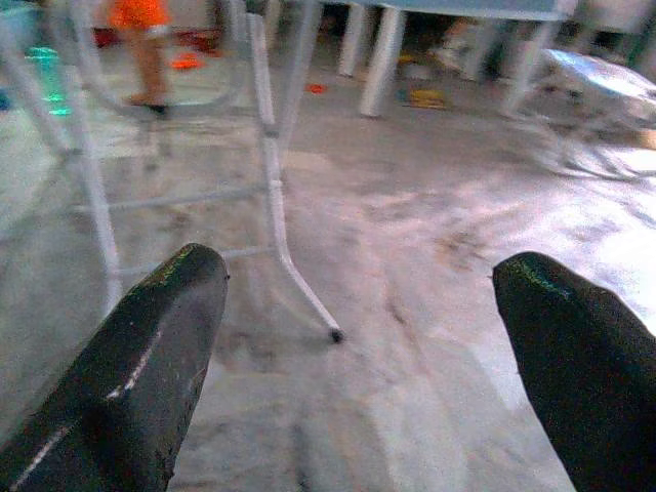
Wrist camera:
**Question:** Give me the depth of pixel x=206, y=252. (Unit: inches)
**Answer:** 3.8 inches.

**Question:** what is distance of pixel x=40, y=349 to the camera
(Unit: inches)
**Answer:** 31.9 inches.

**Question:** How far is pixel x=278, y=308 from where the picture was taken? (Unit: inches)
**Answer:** 35.5 inches.

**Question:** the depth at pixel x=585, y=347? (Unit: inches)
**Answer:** 2.7 inches.

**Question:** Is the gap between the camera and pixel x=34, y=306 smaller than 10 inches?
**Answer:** No.

